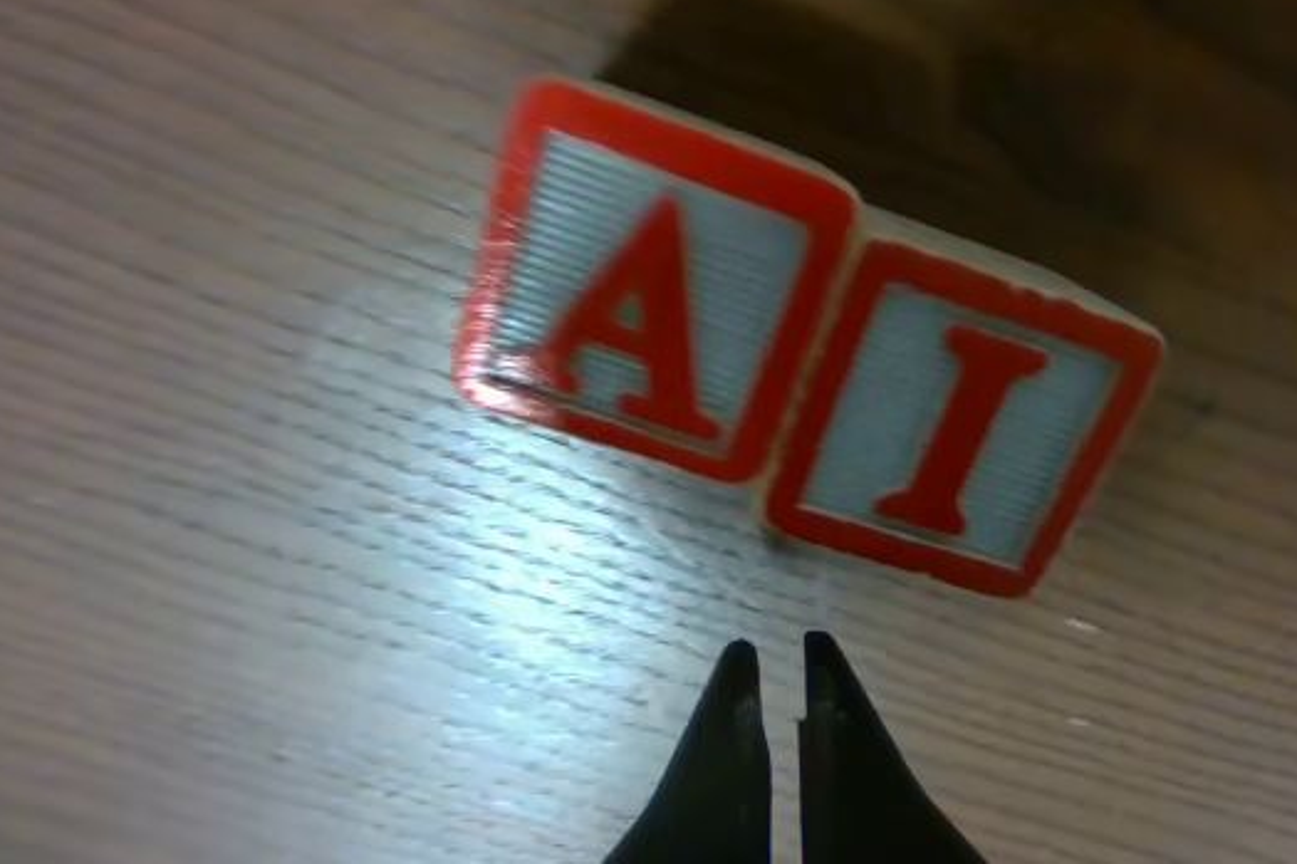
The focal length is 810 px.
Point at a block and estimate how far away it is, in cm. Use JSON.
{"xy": [983, 370], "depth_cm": 7.1}
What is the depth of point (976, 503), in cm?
7.6
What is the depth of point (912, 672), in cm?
11.8
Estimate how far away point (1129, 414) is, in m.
0.073
